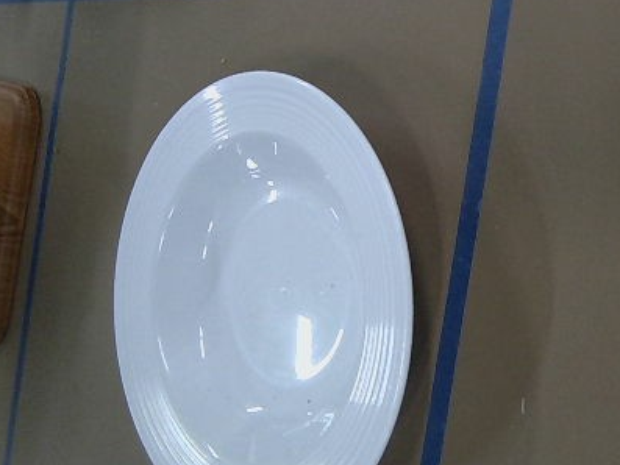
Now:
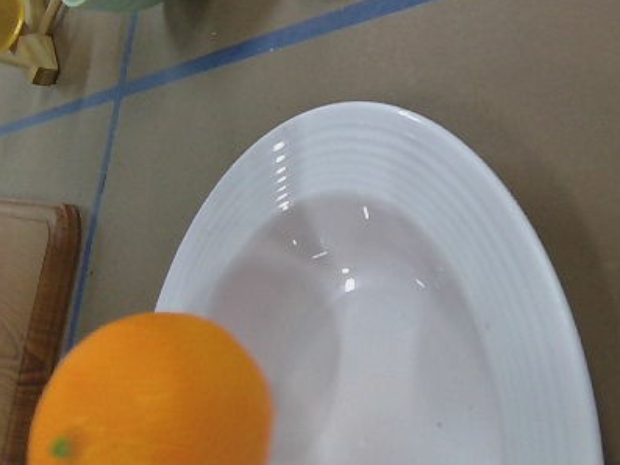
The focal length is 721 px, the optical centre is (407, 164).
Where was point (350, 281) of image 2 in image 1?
[274, 191]
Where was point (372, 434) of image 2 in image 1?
[289, 290]
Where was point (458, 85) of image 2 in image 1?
[356, 57]
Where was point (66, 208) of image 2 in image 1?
[27, 91]
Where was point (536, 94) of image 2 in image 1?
[406, 76]
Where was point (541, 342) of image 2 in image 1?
[388, 247]
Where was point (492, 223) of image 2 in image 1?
[366, 174]
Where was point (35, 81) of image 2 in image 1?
out of view
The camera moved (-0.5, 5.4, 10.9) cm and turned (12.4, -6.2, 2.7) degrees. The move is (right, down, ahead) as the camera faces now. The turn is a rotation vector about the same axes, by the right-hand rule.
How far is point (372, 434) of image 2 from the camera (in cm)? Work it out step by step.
In image 1: (289, 290)
Lens distortion: small
Corrected for the turn = (289, 290) rotated by (-12.4, 6.2, -2.7) degrees = (373, 461)
Disparity in y = 461 - 434 = 27 px
Pixels from centre = 461 - 164 = 297 px
Depth = (focal length * move down - pixels from centre * move ahead) / disparity = (721 * 5.4 - 297 * 10.9) / 27 = (3893.4 - 3237.3) / 27 = 656.1 / 27 = 24.3 cm
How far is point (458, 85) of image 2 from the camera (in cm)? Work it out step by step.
In image 1: (356, 57)
Lens distortion: small
Corrected for the turn = (356, 57) rotated by (-12.4, 6.2, -2.7) degrees = (433, 215)
Disparity in y = 215 - 85 = 130 px
Pixels from centre = 215 - 164 = 51 px
Depth = (focal length * move down - pixels from centre * move ahead) / disparity = (721 * 5.4 - 51 * 10.9) / 130 = (3893.4 - 555.9) / 130 = 3337.5 / 130 = 25.7 cm
